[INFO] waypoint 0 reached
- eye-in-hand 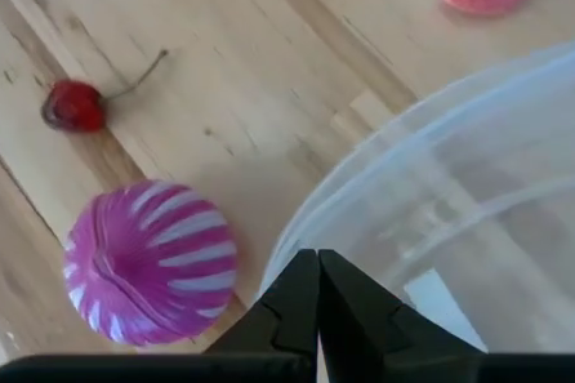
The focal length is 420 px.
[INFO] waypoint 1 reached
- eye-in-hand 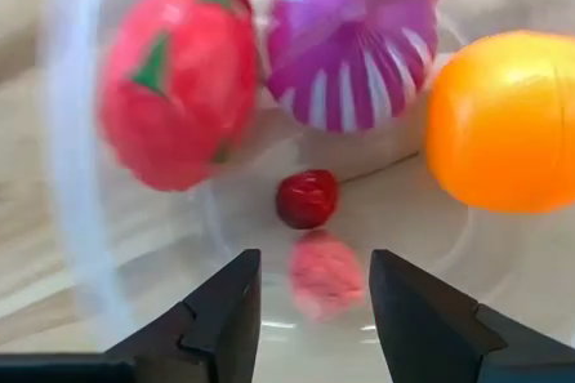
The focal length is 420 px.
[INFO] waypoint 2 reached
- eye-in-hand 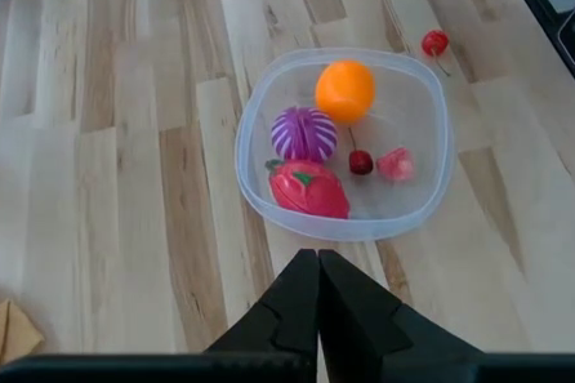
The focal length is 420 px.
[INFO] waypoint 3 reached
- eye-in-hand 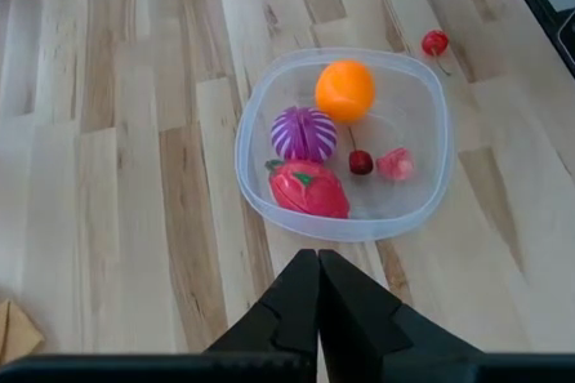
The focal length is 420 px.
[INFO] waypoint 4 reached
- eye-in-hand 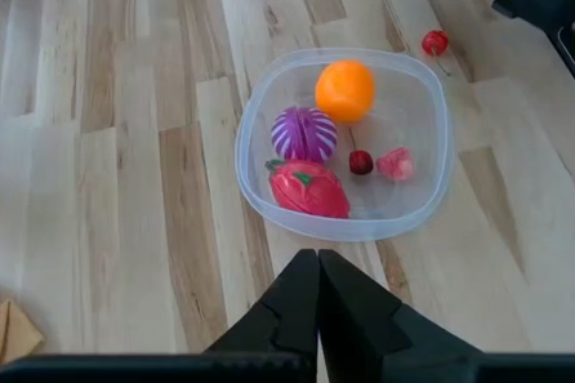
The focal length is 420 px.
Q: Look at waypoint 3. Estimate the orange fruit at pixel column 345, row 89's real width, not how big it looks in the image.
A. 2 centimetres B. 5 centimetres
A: B
